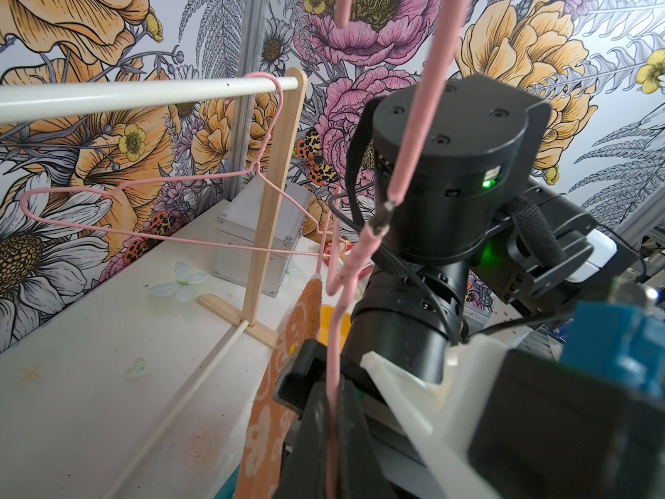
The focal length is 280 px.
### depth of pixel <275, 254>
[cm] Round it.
About 60 centimeters from the camera.

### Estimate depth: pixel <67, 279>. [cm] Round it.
Depth: 50 centimeters.

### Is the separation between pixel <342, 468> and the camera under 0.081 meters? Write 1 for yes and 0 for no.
1

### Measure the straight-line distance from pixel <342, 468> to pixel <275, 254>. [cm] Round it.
approx 55 centimeters

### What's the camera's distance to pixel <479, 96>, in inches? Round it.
It's 4 inches away.

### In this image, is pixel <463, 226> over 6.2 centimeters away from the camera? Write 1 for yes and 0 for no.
1

